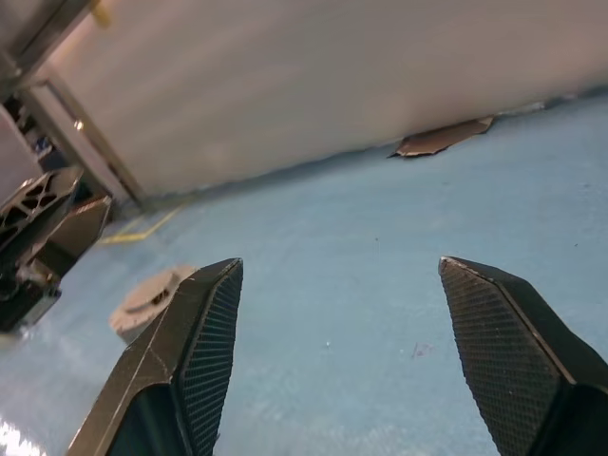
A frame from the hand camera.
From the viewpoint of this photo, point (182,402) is 6.2 centimeters away.
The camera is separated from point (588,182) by 30.4 centimeters.
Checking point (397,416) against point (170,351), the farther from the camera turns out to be point (397,416).
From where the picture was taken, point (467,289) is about 8.9 centimeters away.
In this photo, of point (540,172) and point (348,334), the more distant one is point (540,172).
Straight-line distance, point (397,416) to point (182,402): 18.5 centimeters.
